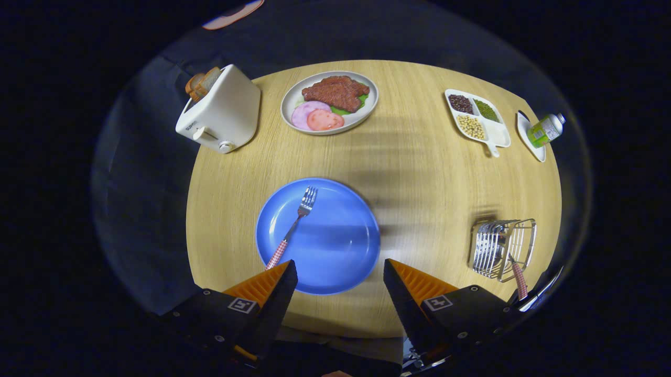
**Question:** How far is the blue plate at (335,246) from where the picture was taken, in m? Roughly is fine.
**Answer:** I'd say 0.26 m.

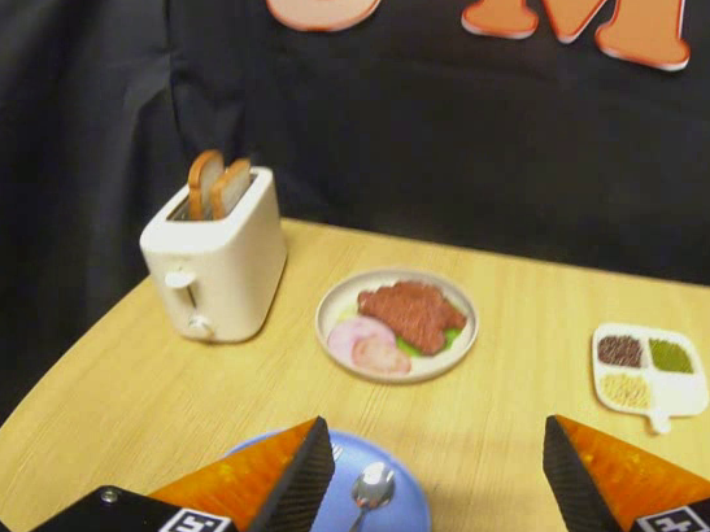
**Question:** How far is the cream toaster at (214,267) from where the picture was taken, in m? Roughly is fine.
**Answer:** I'd say 0.45 m.

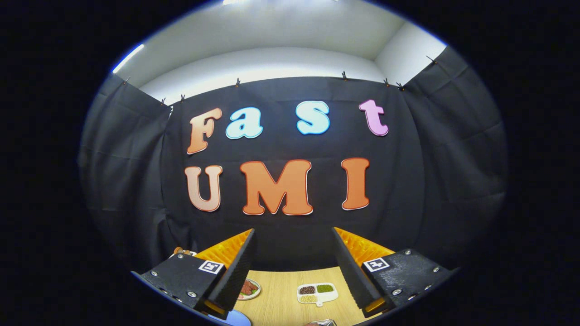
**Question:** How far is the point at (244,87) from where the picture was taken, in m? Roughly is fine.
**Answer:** I'd say 0.79 m.

